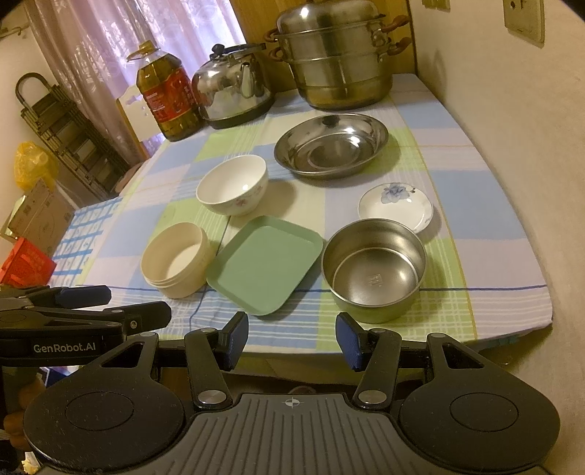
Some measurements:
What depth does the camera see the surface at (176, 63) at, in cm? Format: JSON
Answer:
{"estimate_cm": 62.8}
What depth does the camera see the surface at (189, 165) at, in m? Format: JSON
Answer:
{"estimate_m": 0.652}
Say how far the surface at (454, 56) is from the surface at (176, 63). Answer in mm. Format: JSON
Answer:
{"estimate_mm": 751}
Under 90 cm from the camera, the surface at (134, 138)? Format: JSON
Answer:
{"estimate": false}
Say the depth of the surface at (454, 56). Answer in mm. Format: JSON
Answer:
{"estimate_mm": 382}
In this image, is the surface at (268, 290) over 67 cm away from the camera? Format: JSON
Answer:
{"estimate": false}
